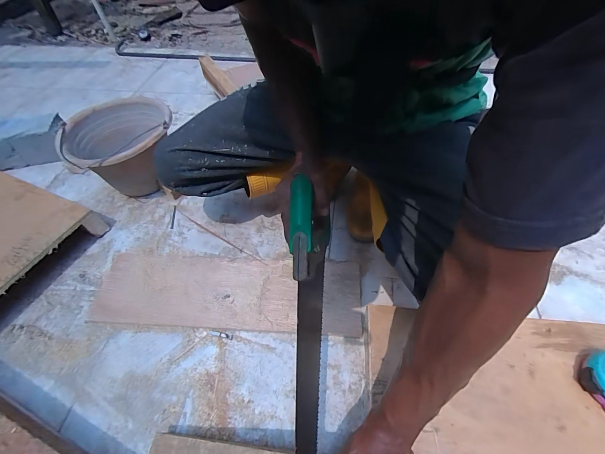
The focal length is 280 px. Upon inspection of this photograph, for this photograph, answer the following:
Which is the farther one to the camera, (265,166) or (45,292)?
(45,292)

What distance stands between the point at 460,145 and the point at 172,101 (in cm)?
99.9

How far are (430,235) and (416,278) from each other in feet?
0.192

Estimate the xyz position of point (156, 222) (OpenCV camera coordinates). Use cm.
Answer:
(-36.2, -1.2, 70.0)

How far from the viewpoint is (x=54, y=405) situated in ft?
1.530

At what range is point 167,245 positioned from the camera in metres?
0.656

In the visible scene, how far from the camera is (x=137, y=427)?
452mm

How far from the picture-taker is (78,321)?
1.843ft

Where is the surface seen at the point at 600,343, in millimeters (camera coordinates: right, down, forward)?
(449, 176, 424)

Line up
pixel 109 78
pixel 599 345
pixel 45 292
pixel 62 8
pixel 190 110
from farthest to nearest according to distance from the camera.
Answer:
pixel 62 8
pixel 109 78
pixel 190 110
pixel 45 292
pixel 599 345

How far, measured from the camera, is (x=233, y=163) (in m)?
0.516

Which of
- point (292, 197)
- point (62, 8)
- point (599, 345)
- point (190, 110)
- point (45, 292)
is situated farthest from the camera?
point (62, 8)

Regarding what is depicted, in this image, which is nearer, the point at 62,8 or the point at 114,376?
the point at 114,376

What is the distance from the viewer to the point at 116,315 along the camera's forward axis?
560 mm

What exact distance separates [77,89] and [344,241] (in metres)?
1.216

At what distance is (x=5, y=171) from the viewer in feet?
2.415

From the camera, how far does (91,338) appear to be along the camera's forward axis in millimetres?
540

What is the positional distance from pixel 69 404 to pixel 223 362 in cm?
25.9

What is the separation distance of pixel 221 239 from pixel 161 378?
29.3cm

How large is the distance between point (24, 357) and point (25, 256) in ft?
0.650

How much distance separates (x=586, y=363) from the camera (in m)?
0.397

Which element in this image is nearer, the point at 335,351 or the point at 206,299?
the point at 335,351

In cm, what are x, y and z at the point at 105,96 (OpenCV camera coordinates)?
(-77.4, -51.4, 110.7)
